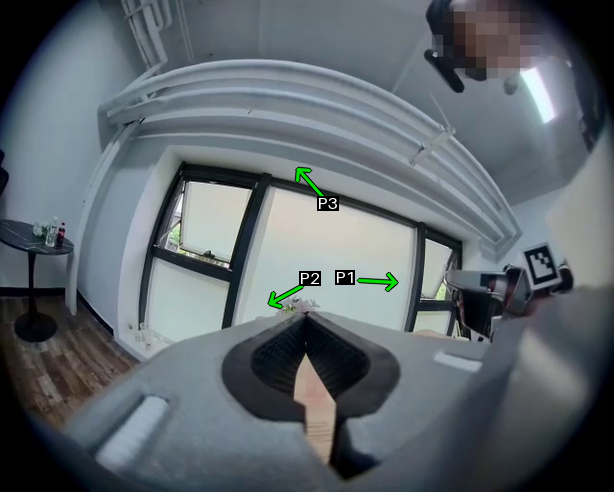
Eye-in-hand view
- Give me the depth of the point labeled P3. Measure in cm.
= 102.0
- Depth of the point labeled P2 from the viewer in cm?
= 110.4
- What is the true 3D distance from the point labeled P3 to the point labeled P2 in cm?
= 106.7
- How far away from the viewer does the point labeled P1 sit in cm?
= 128.0
